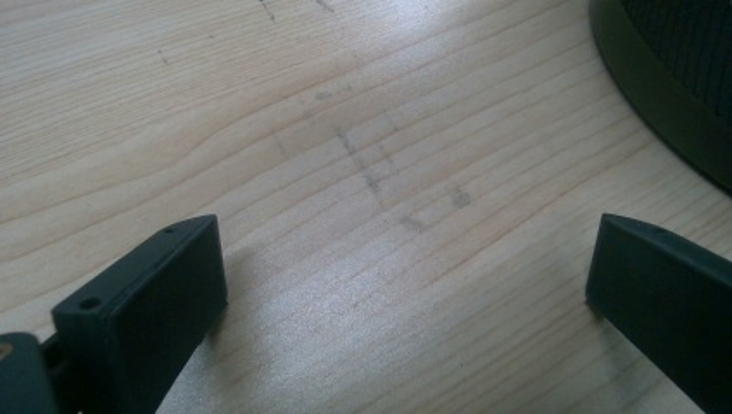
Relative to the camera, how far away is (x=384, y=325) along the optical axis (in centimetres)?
10.0

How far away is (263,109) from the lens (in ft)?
0.41

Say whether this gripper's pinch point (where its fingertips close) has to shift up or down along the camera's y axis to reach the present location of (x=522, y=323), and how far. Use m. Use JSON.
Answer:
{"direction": "down", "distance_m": 0.024}

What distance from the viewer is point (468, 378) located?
0.313 ft

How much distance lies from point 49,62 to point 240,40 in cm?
6.7

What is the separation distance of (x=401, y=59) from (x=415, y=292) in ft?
0.27

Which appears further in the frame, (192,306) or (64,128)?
(64,128)

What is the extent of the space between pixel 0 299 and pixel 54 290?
1.4 centimetres

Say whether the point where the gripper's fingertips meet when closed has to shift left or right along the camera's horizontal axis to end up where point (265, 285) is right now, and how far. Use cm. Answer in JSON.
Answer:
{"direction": "left", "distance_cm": 3.8}

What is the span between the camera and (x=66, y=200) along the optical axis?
0.11 m

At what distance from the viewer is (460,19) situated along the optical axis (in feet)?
0.47

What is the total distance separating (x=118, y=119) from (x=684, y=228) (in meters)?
0.18

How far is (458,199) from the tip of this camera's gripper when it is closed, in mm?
21

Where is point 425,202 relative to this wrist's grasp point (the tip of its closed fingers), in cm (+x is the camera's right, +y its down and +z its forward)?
(0.8, -0.9, 0.0)

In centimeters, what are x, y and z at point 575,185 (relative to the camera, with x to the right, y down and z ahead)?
(6.5, -0.7, 11.6)

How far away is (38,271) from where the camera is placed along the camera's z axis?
10.4 cm

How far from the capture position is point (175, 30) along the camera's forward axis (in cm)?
13.9

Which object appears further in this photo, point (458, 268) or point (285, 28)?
point (285, 28)

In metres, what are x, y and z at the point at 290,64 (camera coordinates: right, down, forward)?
(-0.027, -0.051, 0.133)

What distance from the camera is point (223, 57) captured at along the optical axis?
0.439 ft

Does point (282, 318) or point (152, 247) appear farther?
point (282, 318)

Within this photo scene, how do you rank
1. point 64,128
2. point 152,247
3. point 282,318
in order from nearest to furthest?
point 152,247, point 282,318, point 64,128

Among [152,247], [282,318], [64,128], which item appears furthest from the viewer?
[64,128]

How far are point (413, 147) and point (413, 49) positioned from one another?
0.136ft

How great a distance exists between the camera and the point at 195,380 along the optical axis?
0.304ft

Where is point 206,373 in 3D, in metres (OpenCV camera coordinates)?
(-0.041, 0.042, 0.095)

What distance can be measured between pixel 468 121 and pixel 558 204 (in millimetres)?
39
